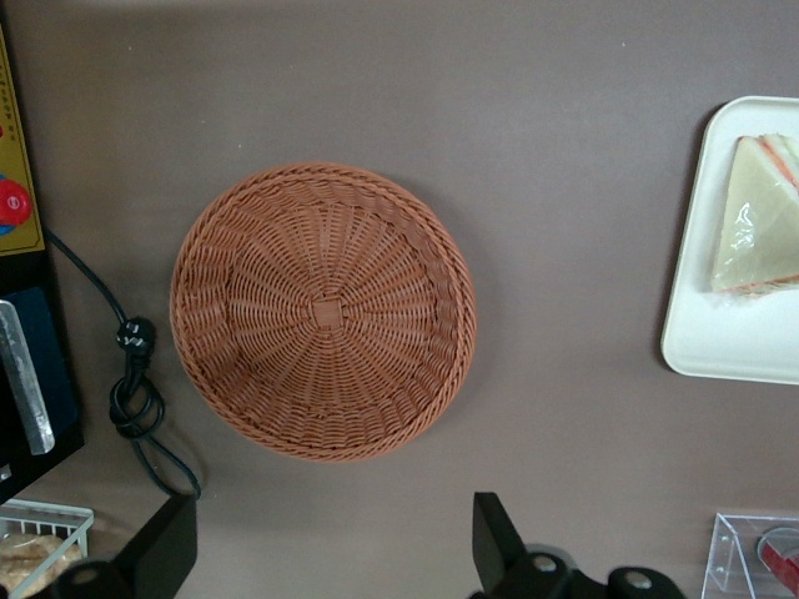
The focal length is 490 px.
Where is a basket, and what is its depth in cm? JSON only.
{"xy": [325, 311], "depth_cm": 49.7}
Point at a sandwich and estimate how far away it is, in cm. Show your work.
Location: (754, 219)
Opposite edges: (755, 136), (755, 293)
Size in the image = 293 − 136 = 157 px
Actual size ≈ 14.8 cm
Distance = focal length × actual size / size in the image = 490 × 14.8 / 157 = 46.2 cm
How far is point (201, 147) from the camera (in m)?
0.483
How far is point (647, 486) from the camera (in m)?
0.532
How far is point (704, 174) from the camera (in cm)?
45.2
